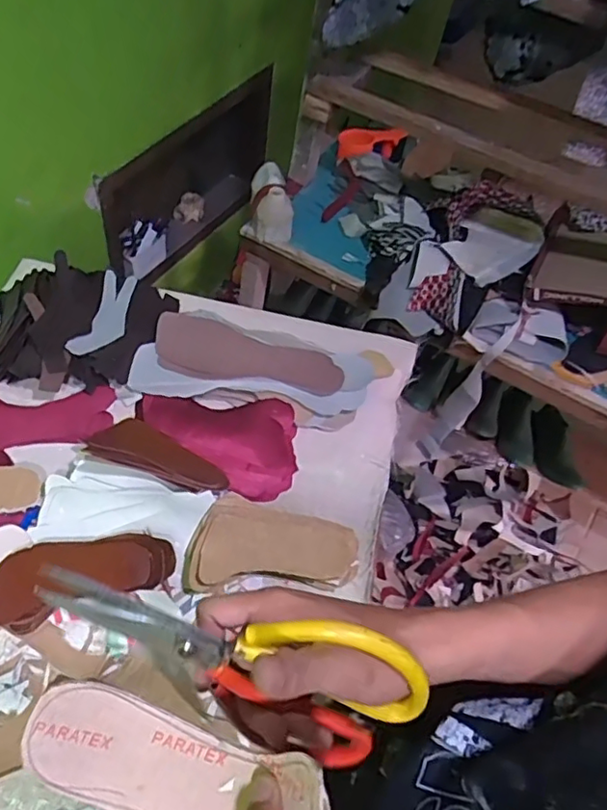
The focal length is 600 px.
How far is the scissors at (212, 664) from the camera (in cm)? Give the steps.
Opposite edges: (48, 565), (371, 753)
True span across the view ~ 20.1 cm
Span in the image = sqrt((371 - 48)**2 + (753 - 565)**2) = 374 px
Distance = focal length * true span / span in the image = 600 * 20.1 / 374 = 32.2 cm
